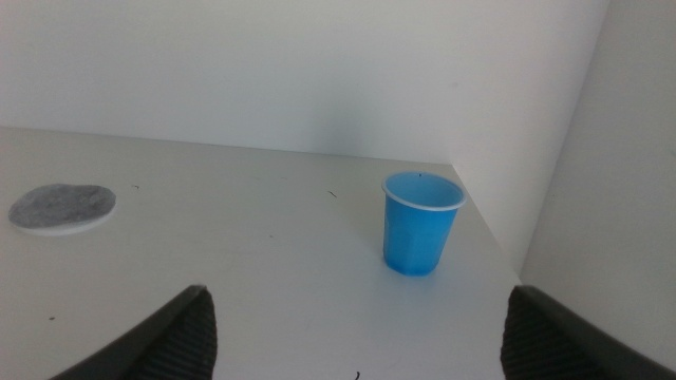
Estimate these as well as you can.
Figure out whether the cup seen at (421, 224) lies left or right of the hand. right
What is the depth gap between the gripper fingertips and the cup seen at (421, 224), along the approach direction only (cm)? 25.1
